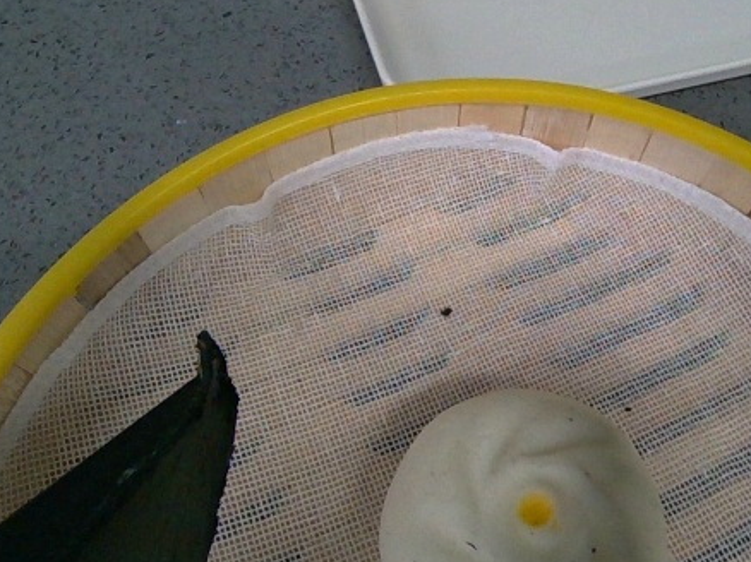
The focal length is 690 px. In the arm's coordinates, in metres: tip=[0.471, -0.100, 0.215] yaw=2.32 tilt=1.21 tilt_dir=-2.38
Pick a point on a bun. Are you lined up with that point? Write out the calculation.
Bun: at (525, 542)
Going straight down, the gripper lands at: (503, 473)
Offset right in the image ≈ 0.003 m
Offset up in the image ≈ -0.011 m
Image right, in the arm's axes = (cos(yaw), sin(yaw)) = (cos(2.32), sin(2.32)) = (-0.681, 0.732)
Image up, in the arm's axes = (-sin(yaw), cos(yaw)) = (-0.732, -0.681)
Move = offset right × image right + offset up × image up = 0.003 × (-0.681, 0.732) + (-0.011) × (-0.732, -0.681) = (0.006, 0.010) m
Target = tip + move = (0.471, -0.100) + (0.006, 0.010) = (0.477, -0.090) m
Length of the move = √(0.006² + 0.010²) = 0.012 m
Lined up (within 0.02 m)? 0.012 < 0.02, so yes
